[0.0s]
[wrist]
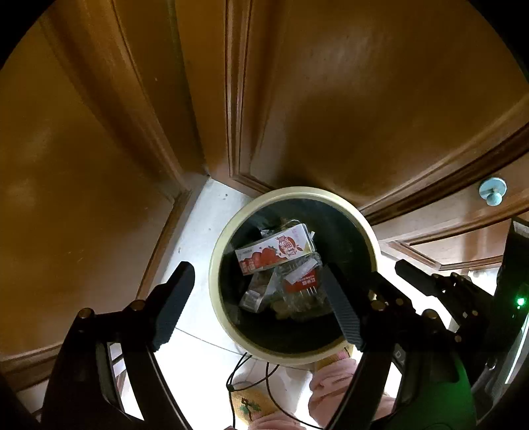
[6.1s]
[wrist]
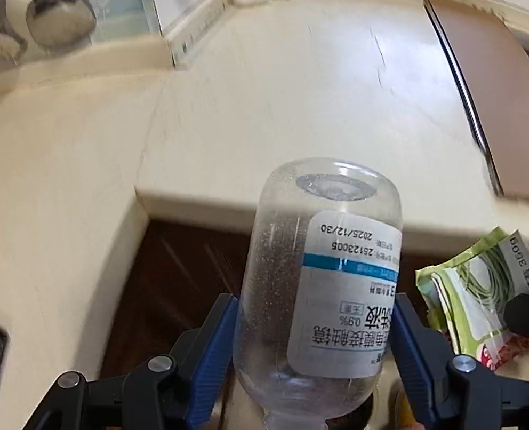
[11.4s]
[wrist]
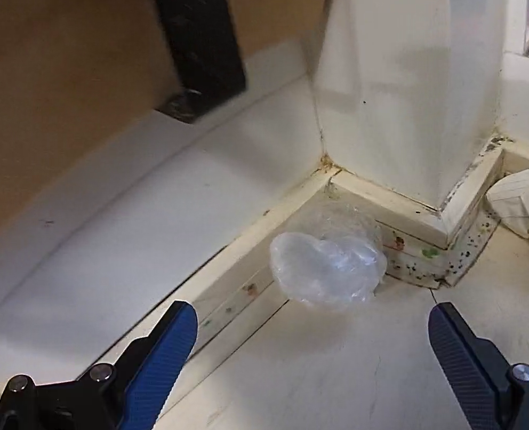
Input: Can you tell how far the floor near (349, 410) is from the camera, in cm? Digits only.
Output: 22.2
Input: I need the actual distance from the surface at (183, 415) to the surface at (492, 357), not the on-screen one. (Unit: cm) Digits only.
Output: 26.7
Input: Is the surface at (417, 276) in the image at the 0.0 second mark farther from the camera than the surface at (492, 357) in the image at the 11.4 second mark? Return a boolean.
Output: True
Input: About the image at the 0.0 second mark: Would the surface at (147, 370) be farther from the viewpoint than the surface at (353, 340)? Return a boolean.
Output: False
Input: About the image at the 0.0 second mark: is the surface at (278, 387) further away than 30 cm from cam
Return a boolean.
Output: True
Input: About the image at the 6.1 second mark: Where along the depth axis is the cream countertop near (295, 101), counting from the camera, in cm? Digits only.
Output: 32.6
